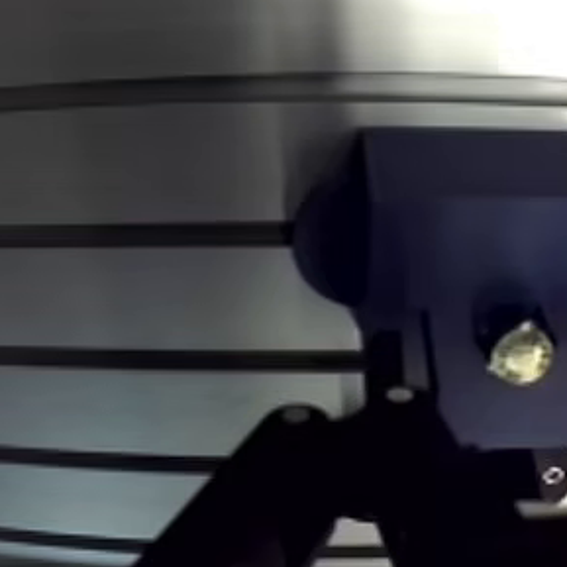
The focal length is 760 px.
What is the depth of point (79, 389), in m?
0.275
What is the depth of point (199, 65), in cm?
22.7
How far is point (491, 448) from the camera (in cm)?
20.3
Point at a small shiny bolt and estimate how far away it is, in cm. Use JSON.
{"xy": [520, 356], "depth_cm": 18.2}
